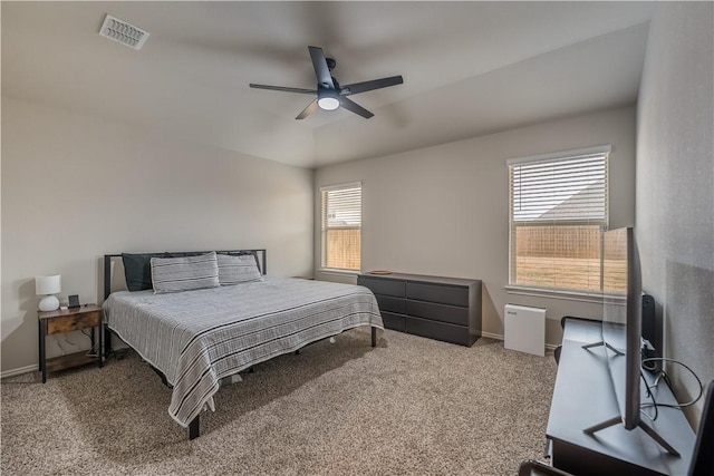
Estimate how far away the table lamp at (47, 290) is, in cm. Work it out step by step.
Endpoints: (47, 275), (47, 311)
True size ≈ 34.6 cm
Size in the image = 311 - 275 = 36 px
Focal length ≈ 310 px
Depth = focal length * true size / size in the image = 310 * 34.6 / 36 = 297.9 cm
